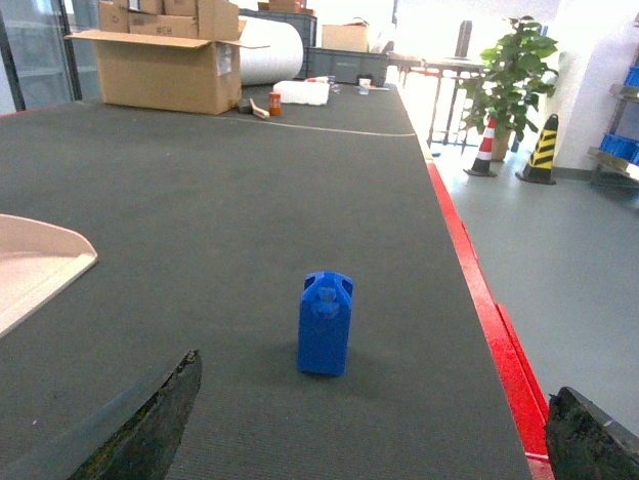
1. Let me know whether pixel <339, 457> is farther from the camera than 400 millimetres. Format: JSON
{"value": false}
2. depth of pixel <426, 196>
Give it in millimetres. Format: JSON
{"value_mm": 885}
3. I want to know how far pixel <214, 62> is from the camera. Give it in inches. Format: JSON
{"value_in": 47.8}
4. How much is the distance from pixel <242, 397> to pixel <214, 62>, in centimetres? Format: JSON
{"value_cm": 111.5}
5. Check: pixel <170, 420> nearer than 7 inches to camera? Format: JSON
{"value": true}
